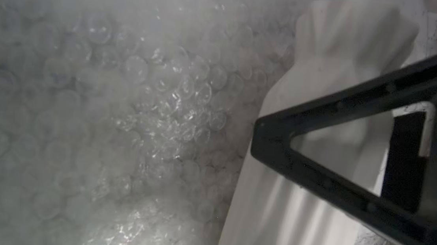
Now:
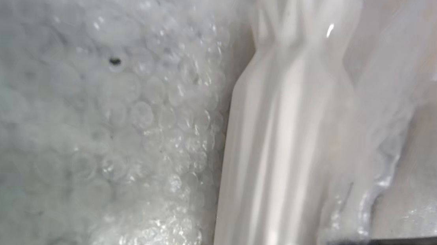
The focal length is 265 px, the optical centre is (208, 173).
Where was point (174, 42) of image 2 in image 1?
[44, 67]
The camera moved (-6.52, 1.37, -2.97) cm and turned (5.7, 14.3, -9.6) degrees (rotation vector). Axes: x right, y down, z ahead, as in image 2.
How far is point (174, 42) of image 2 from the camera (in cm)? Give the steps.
Same point in image 1: (44, 67)
Lens distortion: small, but non-square pixels can throw off triangulation
Depth: about 11.7 cm
